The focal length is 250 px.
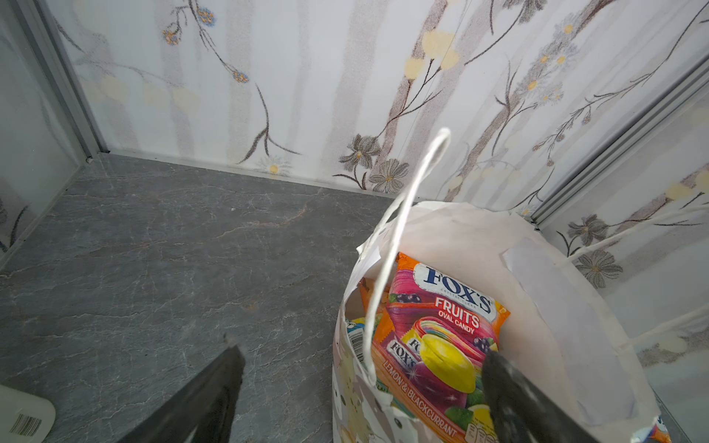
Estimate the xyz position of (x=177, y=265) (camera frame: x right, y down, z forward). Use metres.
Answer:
(-0.273, 0.064, 0.365)

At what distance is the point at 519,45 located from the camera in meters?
0.48

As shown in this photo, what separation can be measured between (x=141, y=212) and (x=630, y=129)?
3.682ft

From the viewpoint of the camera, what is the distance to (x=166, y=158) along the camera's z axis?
0.49 m

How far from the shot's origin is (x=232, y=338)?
0.33 metres

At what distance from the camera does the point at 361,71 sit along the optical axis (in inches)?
18.35

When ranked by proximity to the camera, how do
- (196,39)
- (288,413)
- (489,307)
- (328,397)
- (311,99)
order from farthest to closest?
1. (311,99)
2. (196,39)
3. (328,397)
4. (288,413)
5. (489,307)

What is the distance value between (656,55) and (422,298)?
2.586 ft

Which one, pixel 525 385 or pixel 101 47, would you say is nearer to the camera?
pixel 525 385

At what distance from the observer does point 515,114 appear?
0.59m

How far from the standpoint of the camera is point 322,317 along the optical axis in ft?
1.28

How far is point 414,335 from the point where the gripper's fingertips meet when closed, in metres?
0.13

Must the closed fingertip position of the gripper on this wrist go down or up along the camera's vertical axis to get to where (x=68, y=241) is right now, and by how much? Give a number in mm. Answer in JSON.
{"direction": "up", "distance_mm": 23}

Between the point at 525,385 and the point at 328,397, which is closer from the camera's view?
the point at 525,385

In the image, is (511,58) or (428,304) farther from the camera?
(511,58)

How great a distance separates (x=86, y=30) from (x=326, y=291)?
19.69 inches

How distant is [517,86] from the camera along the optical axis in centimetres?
54.5

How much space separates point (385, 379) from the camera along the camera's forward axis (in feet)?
0.63

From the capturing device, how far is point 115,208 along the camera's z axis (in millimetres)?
386

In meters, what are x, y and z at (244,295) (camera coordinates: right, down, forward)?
(-0.178, 0.107, 0.371)

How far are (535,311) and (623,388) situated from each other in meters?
0.08

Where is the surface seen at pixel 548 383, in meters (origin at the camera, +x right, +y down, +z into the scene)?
(0.169, 0.140, 0.225)

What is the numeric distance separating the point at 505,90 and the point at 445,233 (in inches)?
18.14

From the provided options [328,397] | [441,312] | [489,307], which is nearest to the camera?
[441,312]

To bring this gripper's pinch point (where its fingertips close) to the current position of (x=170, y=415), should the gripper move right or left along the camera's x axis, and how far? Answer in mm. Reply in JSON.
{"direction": "left", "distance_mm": 48}

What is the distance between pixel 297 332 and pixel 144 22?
1.572 feet

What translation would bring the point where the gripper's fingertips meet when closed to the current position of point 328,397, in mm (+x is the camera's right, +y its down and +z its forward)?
(-45, 171, 234)
